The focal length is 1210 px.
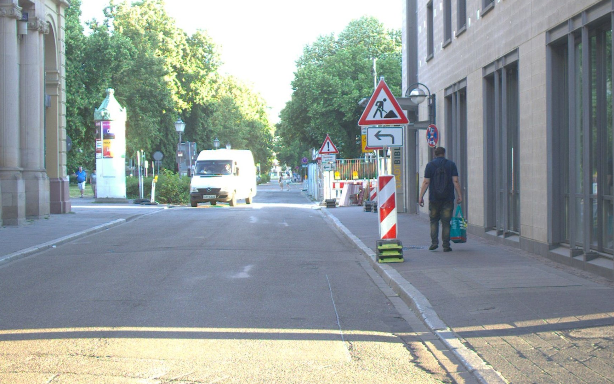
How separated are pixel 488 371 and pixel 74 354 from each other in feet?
11.6

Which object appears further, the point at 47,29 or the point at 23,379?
the point at 47,29

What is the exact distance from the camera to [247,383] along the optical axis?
9.00 meters

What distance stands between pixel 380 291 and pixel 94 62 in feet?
212

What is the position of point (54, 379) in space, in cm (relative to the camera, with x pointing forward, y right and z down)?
(898, -187, 138)

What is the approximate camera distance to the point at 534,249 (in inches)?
803

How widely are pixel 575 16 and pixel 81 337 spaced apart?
914cm

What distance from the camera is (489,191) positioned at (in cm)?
2509

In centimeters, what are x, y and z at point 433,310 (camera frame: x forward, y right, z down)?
(1322, 138, 129)

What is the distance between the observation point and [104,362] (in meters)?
9.82

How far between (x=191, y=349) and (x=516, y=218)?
41.0ft

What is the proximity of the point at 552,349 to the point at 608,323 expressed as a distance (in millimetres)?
1400

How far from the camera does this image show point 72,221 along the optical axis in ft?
114

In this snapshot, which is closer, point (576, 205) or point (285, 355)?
point (285, 355)

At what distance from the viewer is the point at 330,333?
11.8m

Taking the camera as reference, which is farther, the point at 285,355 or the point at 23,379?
the point at 285,355

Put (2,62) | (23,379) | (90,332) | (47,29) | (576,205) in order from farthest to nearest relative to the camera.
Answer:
(47,29), (2,62), (576,205), (90,332), (23,379)

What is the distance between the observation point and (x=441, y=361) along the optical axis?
10.2 m

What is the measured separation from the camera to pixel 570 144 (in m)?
18.3

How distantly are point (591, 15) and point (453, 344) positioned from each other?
6.82 m

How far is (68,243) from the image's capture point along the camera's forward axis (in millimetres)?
26362

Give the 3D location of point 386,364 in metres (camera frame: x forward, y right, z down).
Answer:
(9.96, 0.65, 1.40)

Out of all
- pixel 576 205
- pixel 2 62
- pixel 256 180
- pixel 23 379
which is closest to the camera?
pixel 23 379
